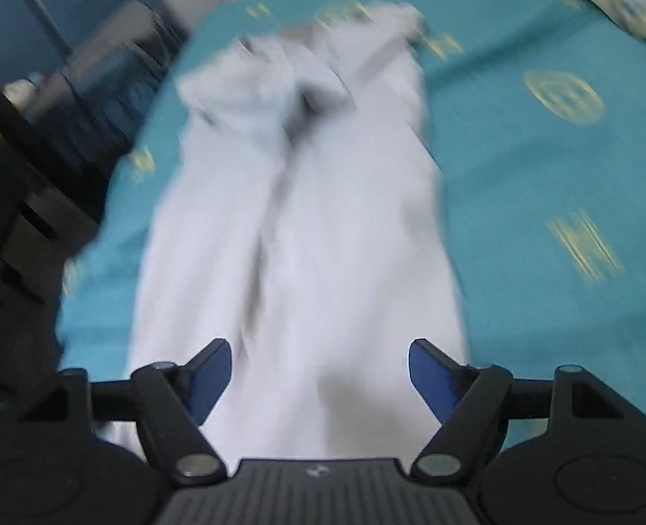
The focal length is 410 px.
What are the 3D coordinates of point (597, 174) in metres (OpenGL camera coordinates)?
(0.225, 0.070, -0.279)

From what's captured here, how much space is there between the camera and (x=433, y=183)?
28.7 centimetres

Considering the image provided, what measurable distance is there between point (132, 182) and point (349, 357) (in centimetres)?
40.0

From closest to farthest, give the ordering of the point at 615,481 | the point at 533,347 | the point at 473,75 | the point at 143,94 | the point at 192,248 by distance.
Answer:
1. the point at 615,481
2. the point at 533,347
3. the point at 192,248
4. the point at 473,75
5. the point at 143,94

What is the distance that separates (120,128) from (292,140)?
81.0cm

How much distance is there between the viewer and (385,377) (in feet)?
0.737

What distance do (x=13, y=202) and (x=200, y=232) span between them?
4.021 feet

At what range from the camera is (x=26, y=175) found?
1.024 m

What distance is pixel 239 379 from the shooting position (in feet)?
0.837

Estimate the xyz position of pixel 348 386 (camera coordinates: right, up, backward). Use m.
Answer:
(0.015, -0.070, -0.226)

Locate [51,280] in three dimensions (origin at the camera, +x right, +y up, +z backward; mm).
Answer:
(-892, -66, -1147)

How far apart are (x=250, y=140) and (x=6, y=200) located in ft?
4.027

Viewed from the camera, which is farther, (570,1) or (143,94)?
(143,94)

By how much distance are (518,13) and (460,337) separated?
1.446 ft

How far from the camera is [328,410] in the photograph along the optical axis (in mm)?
222

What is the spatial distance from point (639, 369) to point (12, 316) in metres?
1.624

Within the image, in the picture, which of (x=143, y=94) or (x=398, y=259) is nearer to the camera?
(x=398, y=259)

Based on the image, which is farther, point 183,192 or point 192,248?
point 183,192

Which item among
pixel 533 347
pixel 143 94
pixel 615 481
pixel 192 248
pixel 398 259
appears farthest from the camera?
pixel 143 94

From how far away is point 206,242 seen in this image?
33.4 centimetres

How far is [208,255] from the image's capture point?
0.323 metres

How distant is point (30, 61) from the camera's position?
3.424 ft

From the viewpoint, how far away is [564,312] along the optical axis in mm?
224
